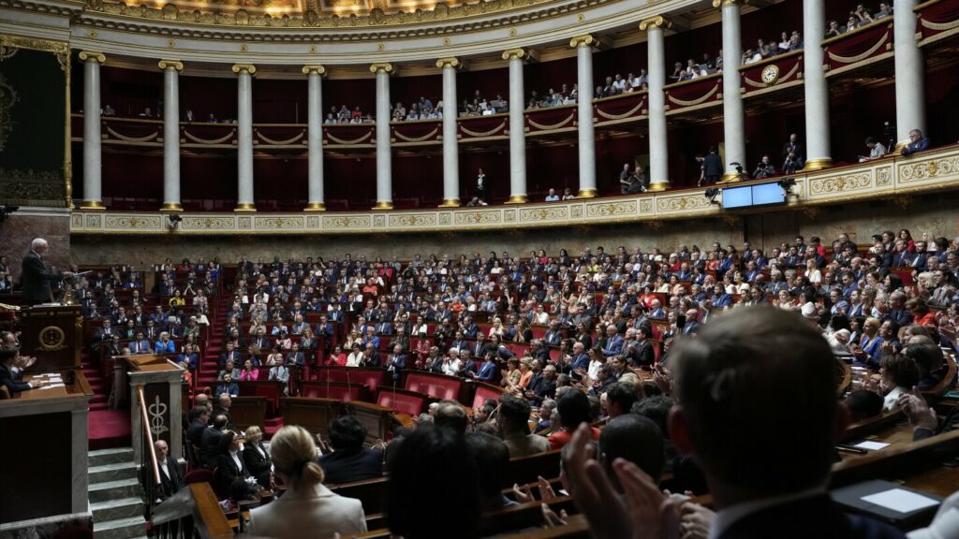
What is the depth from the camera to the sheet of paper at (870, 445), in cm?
393.8
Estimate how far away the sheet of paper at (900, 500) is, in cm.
227.0
